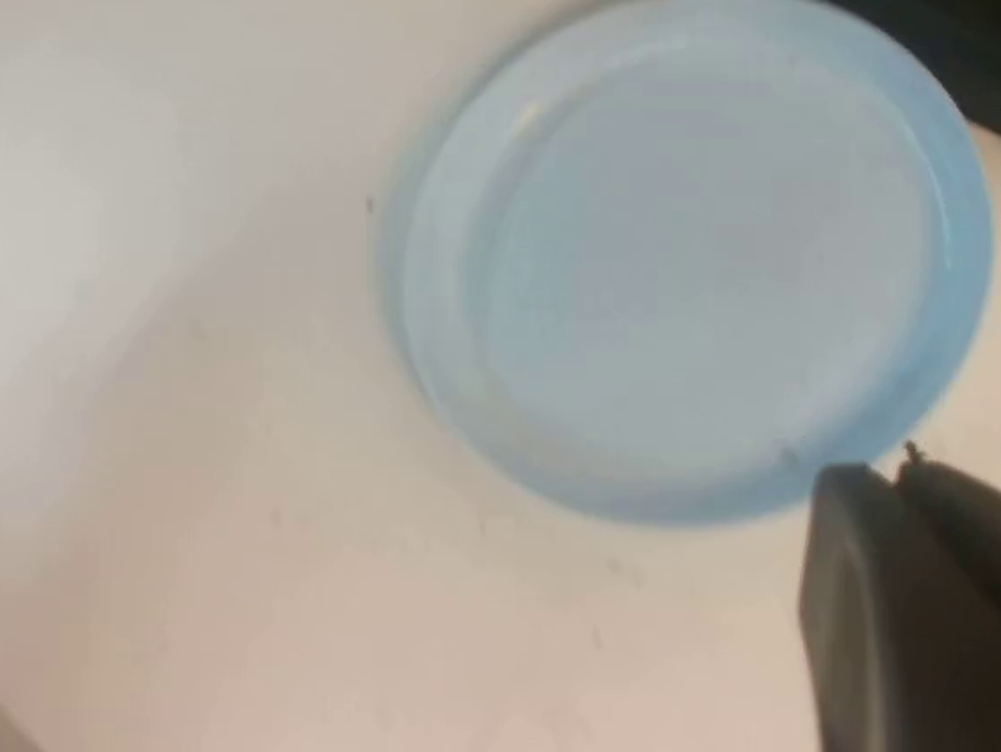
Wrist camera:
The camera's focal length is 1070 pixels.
Q: Before I do anything, I need to know how wide the plate seen at (700, 252) is. (in cm)
A: 19.0 cm
Q: Tell me the distance from the camera to the plate seen at (700, 252). (in cm)
A: 36.7 cm
